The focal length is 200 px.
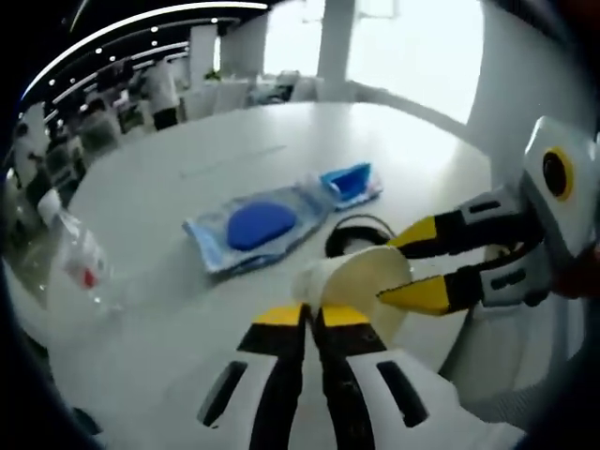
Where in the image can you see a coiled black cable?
[356, 228]

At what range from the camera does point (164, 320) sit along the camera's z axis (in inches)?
6.61

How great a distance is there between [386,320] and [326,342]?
0.201 ft

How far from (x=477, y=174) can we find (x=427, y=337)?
82.9 cm

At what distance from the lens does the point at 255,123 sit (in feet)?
2.296

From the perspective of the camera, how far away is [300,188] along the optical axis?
1.133 ft

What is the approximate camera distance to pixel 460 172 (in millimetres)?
591

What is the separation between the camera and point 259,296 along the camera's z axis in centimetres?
21.5

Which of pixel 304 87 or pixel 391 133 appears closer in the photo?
pixel 391 133

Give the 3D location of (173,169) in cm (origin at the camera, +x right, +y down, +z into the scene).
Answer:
(-34.2, -13.0, 41.0)

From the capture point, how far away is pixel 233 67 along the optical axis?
150.67 inches

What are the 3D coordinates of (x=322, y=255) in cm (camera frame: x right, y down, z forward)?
(1.8, 4.7, 27.0)

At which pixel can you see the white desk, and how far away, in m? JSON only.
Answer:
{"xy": [169, 198], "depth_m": 0.328}

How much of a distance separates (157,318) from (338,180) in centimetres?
35.9

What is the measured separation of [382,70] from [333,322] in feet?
9.000

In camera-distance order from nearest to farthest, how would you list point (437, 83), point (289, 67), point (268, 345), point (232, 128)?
1. point (268, 345)
2. point (232, 128)
3. point (437, 83)
4. point (289, 67)

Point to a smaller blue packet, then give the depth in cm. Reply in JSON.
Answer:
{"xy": [350, 179], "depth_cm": 37.2}

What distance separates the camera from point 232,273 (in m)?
0.234

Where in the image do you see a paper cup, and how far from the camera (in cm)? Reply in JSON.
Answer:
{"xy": [360, 280], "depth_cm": 10.9}

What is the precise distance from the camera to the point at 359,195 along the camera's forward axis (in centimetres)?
37.4

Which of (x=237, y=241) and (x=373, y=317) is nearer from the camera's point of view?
(x=373, y=317)

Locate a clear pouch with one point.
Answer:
(257, 228)
